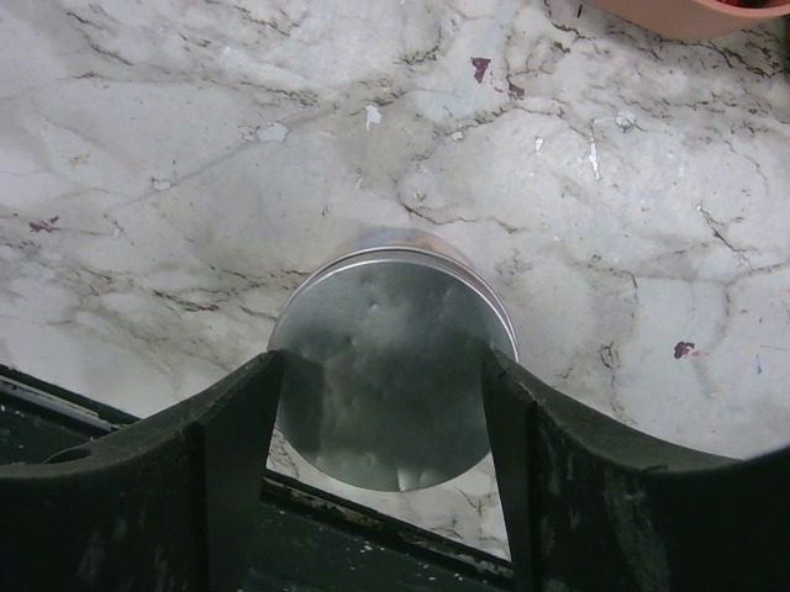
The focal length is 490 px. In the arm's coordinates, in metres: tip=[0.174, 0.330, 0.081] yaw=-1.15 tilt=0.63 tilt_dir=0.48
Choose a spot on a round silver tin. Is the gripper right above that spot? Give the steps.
Round silver tin: pixel (385, 333)
Spot straight below the gripper: (380, 360)
Error right in the image ≈ 0.001 m
Error up in the image ≈ 0.008 m
Image right, in the arm's axes = (cos(yaw), sin(yaw)) = (cos(-1.15), sin(-1.15)) = (0.408, -0.913)
Image up, in the arm's axes = (-sin(yaw), cos(yaw)) = (0.913, 0.408)
Move = error right × image right + error up × image up = 0.001 × (0.408, -0.913) + 0.008 × (0.913, 0.408) = (0.008, 0.002) m
Goal = tip + move = (0.174, 0.330) + (0.008, 0.002) = (0.182, 0.332) m
Distance to move = √(0.008² + 0.002²) = 0.008 m
Lined up (within 0.02 m)? 0.008 < 0.02, so yes
